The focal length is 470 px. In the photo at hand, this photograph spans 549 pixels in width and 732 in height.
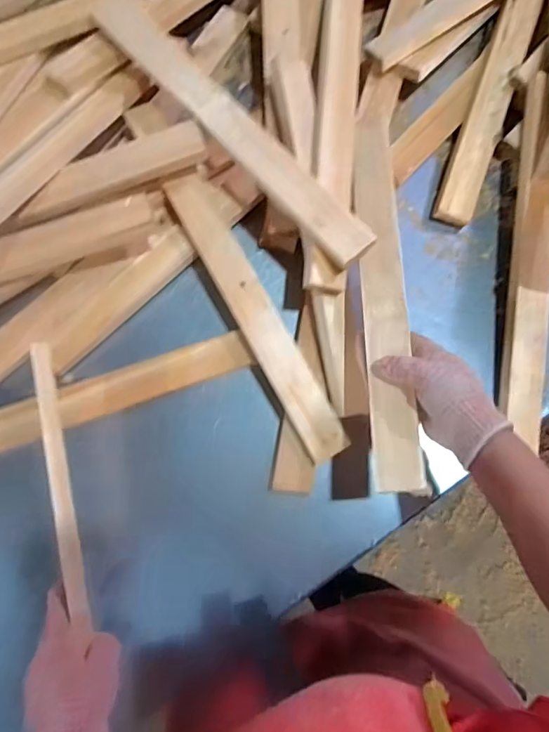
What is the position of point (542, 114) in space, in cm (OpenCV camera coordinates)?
(37.2, -35.0, 65.6)

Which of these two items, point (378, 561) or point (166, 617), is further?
point (378, 561)

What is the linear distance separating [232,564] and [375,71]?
71.6 centimetres

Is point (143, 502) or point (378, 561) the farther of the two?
point (378, 561)

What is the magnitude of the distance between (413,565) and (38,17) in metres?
1.436

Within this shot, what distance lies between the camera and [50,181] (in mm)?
607

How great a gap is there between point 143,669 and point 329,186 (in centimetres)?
62.7

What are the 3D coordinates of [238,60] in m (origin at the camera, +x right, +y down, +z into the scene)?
(-0.057, -0.481, 0.745)

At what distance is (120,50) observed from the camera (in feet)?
2.114

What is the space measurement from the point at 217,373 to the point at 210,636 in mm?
319

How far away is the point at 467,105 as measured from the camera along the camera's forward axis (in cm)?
70.7

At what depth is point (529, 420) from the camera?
0.610 m

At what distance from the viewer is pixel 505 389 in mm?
618

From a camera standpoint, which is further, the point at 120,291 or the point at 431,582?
the point at 431,582

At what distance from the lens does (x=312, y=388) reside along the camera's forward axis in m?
0.600

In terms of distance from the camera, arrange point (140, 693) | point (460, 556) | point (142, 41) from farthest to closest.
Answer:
point (460, 556), point (142, 41), point (140, 693)

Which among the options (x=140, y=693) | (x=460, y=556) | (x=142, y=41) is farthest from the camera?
(x=460, y=556)

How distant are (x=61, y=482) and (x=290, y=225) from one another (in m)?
0.412

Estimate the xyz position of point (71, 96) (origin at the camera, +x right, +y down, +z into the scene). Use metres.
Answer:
(-0.277, -0.367, 0.644)

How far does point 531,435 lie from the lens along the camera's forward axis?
0.613 metres

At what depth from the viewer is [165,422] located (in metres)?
0.623

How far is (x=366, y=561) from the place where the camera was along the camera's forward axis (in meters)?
1.346

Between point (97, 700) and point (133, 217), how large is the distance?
0.527 metres
